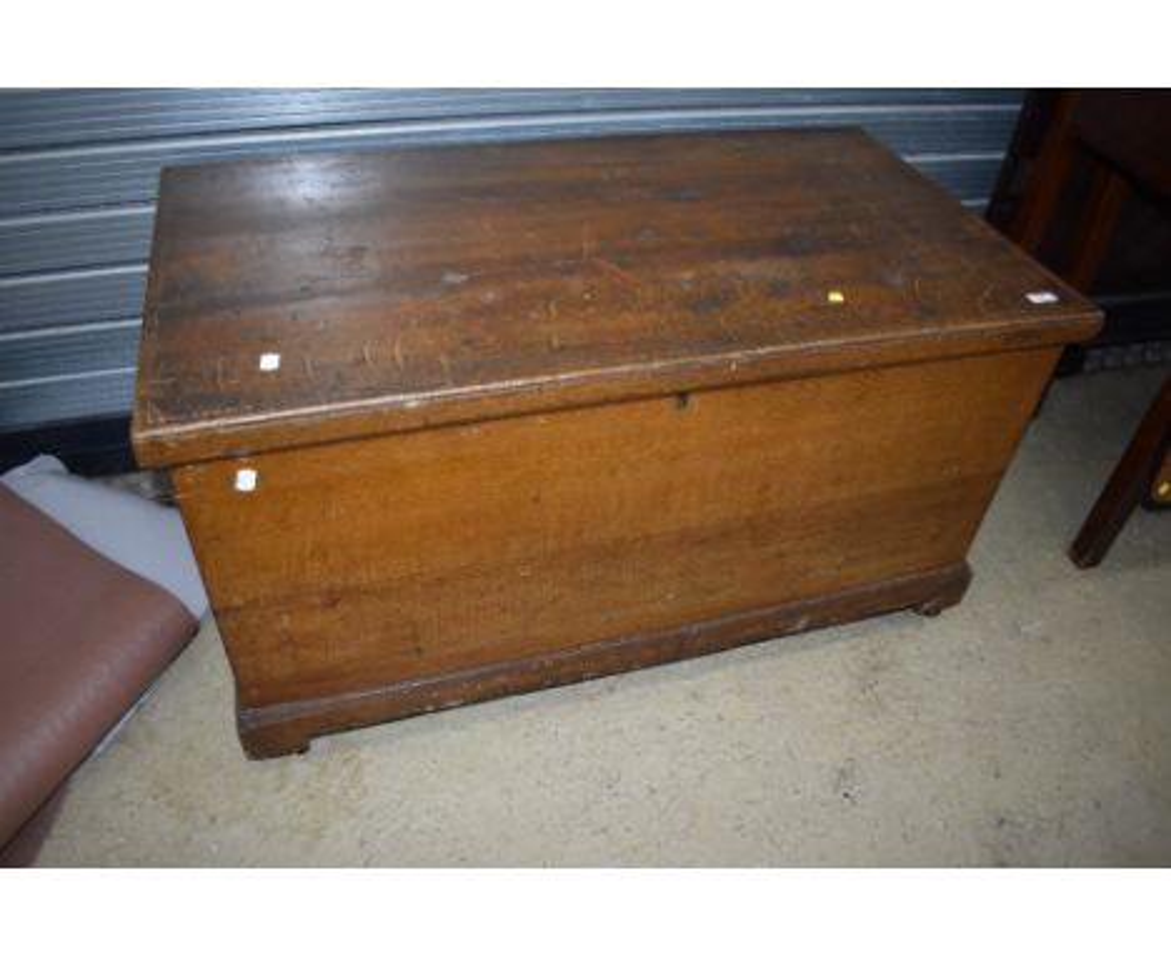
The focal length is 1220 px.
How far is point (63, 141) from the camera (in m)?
1.515
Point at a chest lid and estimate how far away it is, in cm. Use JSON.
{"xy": [554, 281], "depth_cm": 127.8}
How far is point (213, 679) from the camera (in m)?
1.515
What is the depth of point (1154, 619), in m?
1.655
